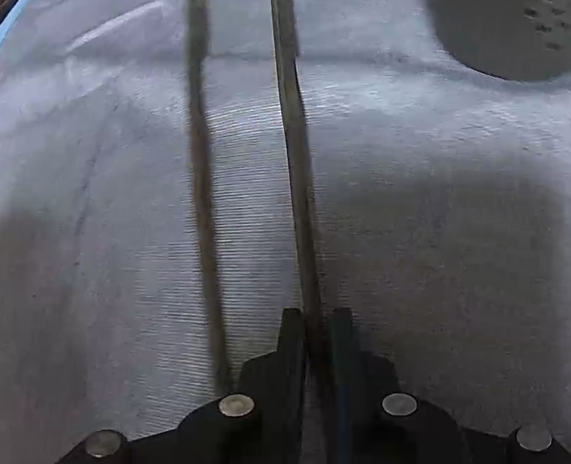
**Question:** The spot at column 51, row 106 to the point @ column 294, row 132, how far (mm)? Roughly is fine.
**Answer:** 184

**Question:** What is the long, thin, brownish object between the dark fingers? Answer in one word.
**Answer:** Stick

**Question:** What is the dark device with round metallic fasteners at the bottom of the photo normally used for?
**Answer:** Gripping and holding objects

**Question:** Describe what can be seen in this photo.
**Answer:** A dark gripper at the bottom holds a long, thin stick over a silvery grey, slightly wrinkled surface. A dark strip, which may be a shadow, runs alongside it on the left. Part of a rounded grey object with small holes or dark spots is at the top right.

